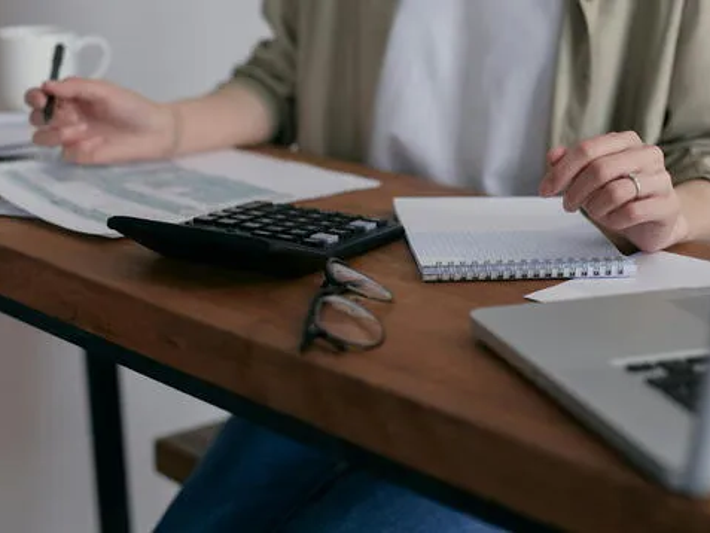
<question>wondering how long the black calculator at (262, 237) is
Roughly is fine.</question>
<answer>0.2 meters</answer>
<question>wondering how long the white ceramic mug at (39, 58) is
Roughly is fine.</question>
<answer>0.1 meters</answer>
<question>Does the eyeglasses at (344, 310) or the document with chart at (154, 186) sit farther from the camera?</question>
<answer>The document with chart</answer>
